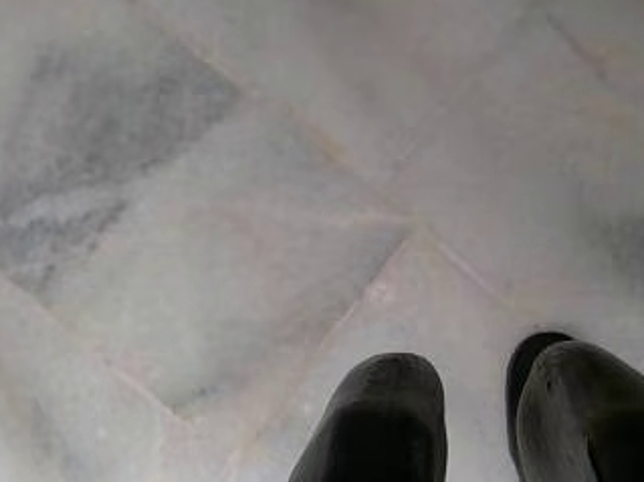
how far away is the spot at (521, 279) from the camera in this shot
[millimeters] 634
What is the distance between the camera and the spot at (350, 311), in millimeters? 662
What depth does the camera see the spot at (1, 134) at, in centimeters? 75.2
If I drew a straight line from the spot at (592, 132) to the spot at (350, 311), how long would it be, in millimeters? 238
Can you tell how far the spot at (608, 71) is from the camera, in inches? 25.0
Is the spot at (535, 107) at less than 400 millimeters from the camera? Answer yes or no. No
